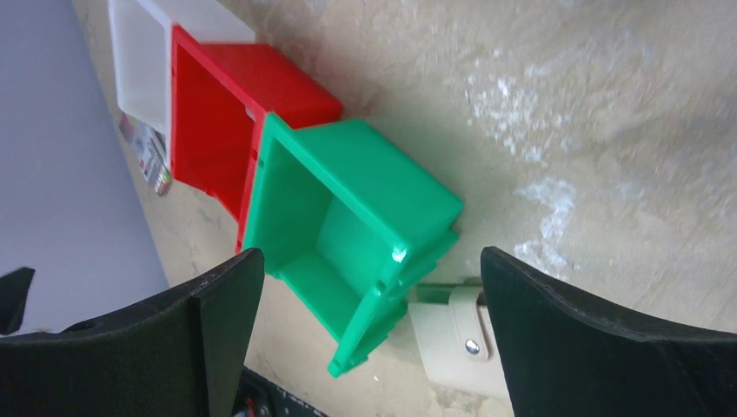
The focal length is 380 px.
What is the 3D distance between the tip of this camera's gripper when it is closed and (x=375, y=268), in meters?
0.171

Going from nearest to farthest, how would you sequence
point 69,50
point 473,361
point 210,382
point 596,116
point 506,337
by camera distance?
1. point 210,382
2. point 506,337
3. point 596,116
4. point 473,361
5. point 69,50

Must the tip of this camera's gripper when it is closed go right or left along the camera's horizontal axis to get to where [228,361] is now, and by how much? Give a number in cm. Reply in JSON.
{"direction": "left", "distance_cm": 4.2}

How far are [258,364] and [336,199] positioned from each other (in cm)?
37.3

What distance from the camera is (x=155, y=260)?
0.788 meters

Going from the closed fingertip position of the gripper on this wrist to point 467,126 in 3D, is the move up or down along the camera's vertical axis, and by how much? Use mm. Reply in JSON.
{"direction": "up", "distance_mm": 68}

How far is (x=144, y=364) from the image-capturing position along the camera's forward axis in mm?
72

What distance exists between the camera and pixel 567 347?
3.26 inches

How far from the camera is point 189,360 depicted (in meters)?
0.089

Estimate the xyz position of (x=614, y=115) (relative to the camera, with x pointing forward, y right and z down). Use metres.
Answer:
(0.175, 0.112, -0.047)

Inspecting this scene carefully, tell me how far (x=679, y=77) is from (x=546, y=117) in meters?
0.055

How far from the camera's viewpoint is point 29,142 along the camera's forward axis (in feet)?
2.102

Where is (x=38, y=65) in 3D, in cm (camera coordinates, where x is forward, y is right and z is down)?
(64.6, -58.4, -25.9)

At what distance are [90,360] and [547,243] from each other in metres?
0.213

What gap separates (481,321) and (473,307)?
11 mm

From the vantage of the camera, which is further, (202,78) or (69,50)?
(69,50)

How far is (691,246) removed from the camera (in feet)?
0.561

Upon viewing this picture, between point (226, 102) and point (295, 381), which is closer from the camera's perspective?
point (226, 102)

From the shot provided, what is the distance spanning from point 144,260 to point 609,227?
33.00 inches

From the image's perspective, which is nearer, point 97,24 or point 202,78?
point 202,78

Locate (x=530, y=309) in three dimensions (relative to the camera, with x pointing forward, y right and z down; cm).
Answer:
(10.2, 4.2, 2.6)

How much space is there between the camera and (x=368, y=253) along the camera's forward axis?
0.319 m

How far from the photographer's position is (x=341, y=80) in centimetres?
28.1

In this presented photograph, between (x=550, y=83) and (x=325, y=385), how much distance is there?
402 millimetres

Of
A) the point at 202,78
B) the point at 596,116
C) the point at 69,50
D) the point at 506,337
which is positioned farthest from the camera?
the point at 69,50

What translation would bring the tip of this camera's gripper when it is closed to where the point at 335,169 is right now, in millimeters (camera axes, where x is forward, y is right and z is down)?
(58, -20, -40)

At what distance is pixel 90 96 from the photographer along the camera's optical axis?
2.293ft
